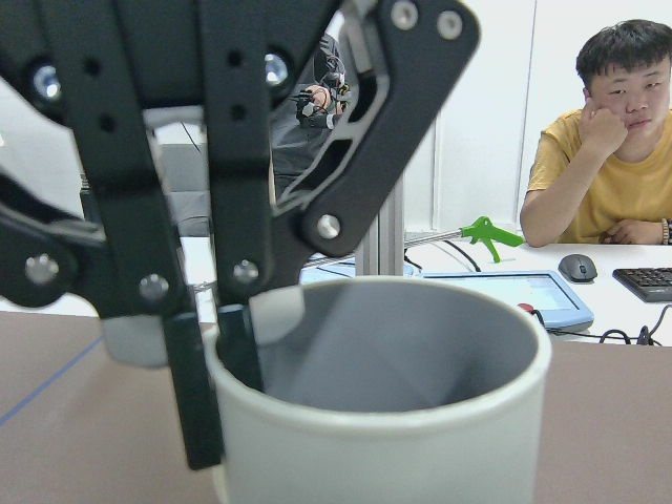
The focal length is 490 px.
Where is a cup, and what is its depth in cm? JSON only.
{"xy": [402, 396], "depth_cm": 14.6}
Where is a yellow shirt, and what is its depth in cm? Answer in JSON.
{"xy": [626, 189], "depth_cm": 127.0}
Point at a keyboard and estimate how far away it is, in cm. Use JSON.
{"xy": [649, 282], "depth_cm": 99.1}
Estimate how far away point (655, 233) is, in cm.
123.8
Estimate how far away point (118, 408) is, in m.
0.546
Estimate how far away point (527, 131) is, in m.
2.343
